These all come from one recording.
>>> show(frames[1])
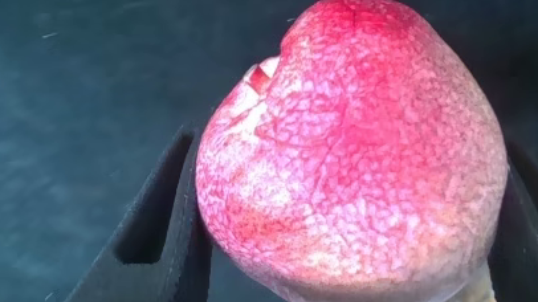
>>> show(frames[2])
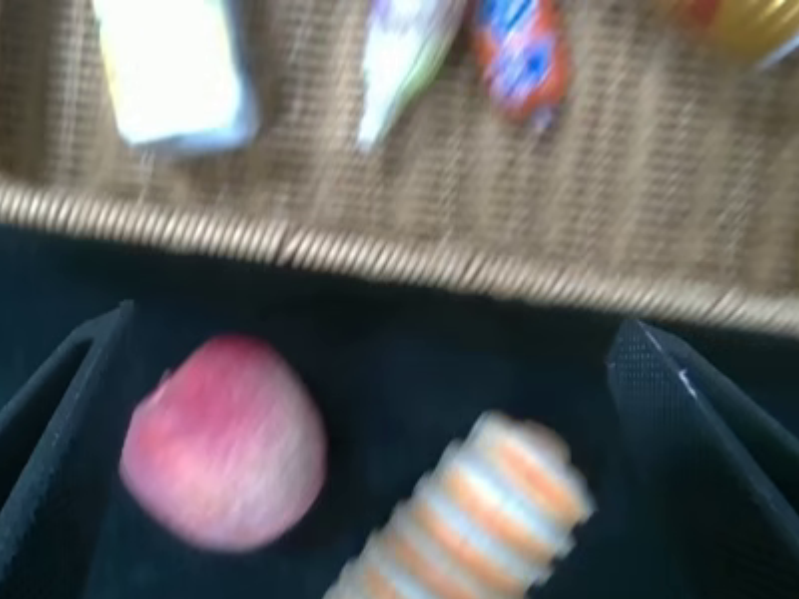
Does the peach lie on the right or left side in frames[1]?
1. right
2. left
1
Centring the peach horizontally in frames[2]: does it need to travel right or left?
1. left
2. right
2
